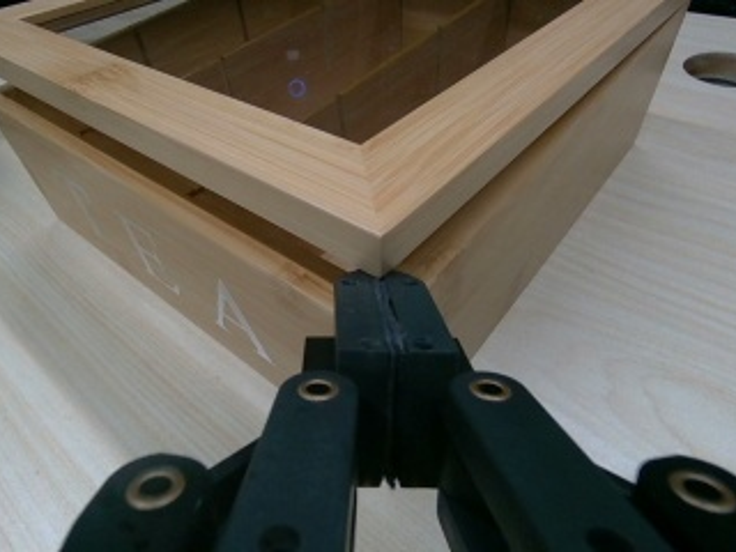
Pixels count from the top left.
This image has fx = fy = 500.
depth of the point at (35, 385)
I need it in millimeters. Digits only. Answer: 195
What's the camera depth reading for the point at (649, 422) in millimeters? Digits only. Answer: 175
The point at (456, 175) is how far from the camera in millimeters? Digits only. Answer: 96
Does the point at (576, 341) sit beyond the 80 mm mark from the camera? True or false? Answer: True
